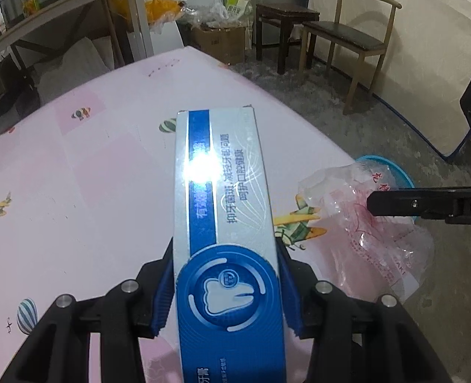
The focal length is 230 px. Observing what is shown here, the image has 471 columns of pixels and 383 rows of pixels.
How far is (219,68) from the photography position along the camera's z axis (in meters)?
0.399

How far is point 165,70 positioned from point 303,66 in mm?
1015

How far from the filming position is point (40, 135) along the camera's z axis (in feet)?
1.005

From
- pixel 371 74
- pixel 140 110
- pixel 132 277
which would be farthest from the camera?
pixel 371 74

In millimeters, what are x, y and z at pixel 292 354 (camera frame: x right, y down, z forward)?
(49, 134, 148)

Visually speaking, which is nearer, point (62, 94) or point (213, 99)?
point (213, 99)

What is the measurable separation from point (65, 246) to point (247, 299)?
0.686 ft

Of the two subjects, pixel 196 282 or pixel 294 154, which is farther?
pixel 294 154

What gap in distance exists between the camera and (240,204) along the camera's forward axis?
0.128m

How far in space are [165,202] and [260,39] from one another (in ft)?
5.038

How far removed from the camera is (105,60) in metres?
1.023

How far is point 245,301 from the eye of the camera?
0.325 ft

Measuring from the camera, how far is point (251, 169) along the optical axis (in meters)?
0.137

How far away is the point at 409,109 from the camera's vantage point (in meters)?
1.007

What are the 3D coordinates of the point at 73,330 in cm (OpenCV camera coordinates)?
(-6.0, 5.3, 5.8)

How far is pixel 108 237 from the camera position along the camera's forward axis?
0.659 feet

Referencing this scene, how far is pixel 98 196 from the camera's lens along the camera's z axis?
229mm

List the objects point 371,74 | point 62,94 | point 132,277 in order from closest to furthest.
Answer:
point 132,277 → point 62,94 → point 371,74

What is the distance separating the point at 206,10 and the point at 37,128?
4.549ft

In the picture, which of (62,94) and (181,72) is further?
(62,94)

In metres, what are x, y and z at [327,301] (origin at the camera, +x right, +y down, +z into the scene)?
(0.038, 0.045, 0.080)

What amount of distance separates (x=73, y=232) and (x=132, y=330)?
195 millimetres
